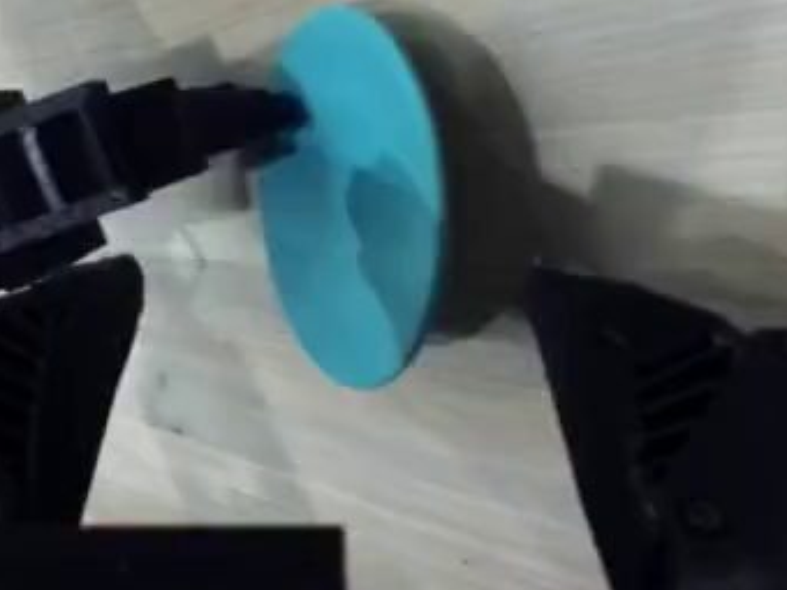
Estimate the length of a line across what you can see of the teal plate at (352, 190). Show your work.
Actual span ≈ 11.3 cm
Edges: (350, 8), (350, 385)
Apparent span = 385 - 8 = 377 px
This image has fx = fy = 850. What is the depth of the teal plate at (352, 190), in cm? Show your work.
Depth = focal length * actual span / apparent span = 850 * 11.3 / 377 = 25.5 cm
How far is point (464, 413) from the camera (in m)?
0.28
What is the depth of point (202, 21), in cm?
31.7
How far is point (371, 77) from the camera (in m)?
0.23
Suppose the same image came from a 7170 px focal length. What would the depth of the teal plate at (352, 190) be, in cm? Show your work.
Depth = focal length * actual span / apparent span = 7170 * 11.3 / 377 = 214.9 cm
